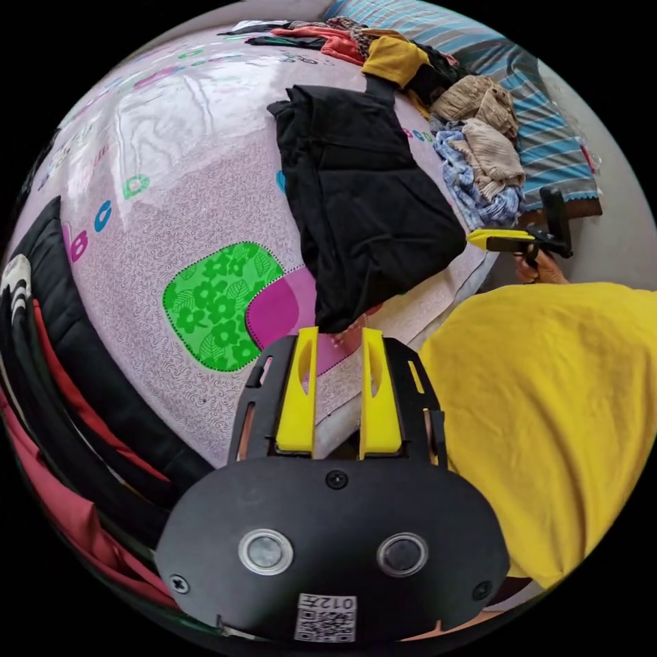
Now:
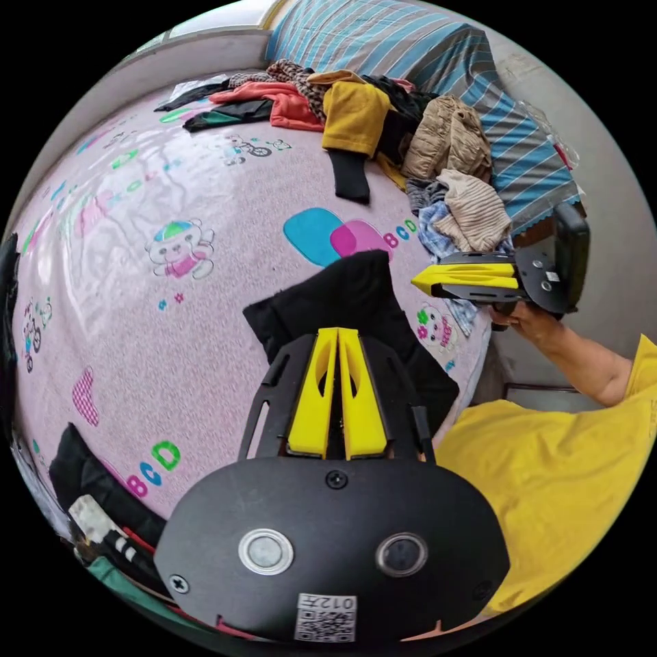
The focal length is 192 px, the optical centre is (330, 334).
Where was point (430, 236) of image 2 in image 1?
[444, 147]
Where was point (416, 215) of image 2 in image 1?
[434, 133]
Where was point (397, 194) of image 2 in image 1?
[420, 118]
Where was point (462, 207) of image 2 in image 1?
[477, 137]
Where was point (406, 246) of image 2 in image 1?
[420, 143]
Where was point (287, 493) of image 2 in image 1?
on the gripper
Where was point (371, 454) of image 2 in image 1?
on the gripper
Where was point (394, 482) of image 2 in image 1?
on the gripper
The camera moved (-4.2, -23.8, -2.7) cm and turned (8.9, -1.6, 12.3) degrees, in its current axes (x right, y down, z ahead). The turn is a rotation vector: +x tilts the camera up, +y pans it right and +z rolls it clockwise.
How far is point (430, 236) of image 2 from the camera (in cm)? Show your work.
Match in image 1: (444, 147)
Lens distortion: too large to triangulate
Depth by eye ≈ 38.0 cm
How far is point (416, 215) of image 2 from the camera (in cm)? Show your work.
Match in image 1: (434, 133)
Lens distortion: too large to triangulate
Depth by eye ≈ 40.8 cm
